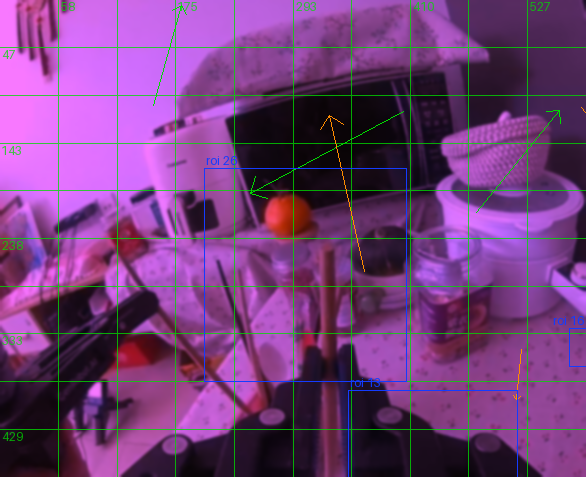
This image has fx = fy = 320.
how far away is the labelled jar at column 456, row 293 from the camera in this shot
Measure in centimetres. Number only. 32.3
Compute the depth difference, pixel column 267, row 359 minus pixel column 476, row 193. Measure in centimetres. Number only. -8.8
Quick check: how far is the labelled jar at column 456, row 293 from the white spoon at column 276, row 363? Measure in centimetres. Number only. 21.6
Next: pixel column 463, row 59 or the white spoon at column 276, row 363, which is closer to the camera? white spoon at column 276, row 363
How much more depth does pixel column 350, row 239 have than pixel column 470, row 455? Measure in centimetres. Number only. 65.5
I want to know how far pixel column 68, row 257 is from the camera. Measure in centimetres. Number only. 92.2
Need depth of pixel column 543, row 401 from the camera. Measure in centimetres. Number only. 25.0
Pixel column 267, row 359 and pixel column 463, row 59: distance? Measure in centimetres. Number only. 58.3
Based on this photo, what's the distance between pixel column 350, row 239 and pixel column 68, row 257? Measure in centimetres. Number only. 96.6
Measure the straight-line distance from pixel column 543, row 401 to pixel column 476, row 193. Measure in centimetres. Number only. 30.4
